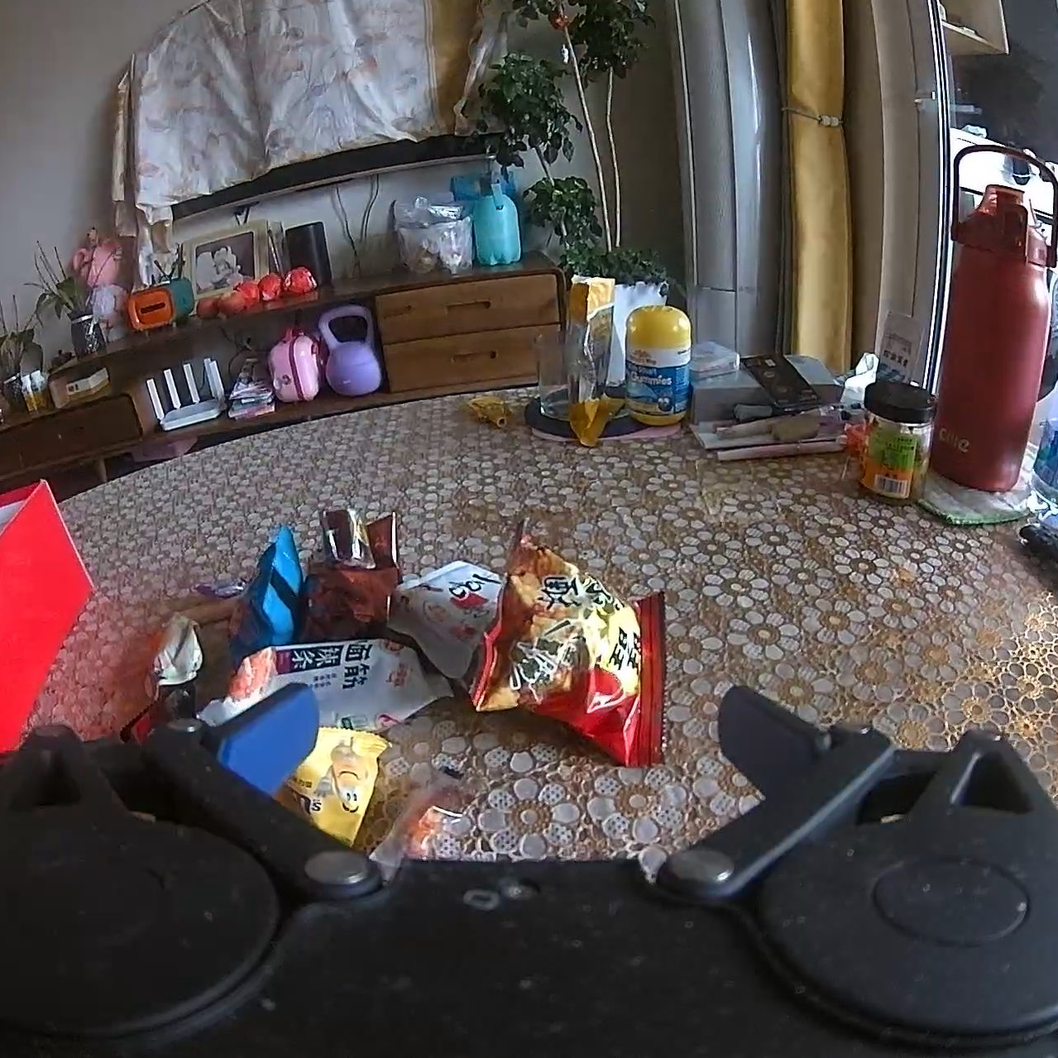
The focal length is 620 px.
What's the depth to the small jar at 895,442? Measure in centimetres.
Approx. 40.1 centimetres.
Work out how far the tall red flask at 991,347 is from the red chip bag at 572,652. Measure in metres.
Approx. 0.431 metres.
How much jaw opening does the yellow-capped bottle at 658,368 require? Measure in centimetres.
Approx. 6.0 centimetres.
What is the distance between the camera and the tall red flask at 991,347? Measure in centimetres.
Approx. 37.6 centimetres.
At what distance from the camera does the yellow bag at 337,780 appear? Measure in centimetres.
Approx. 23.9 centimetres.
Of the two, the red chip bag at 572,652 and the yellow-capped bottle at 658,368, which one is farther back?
The yellow-capped bottle.
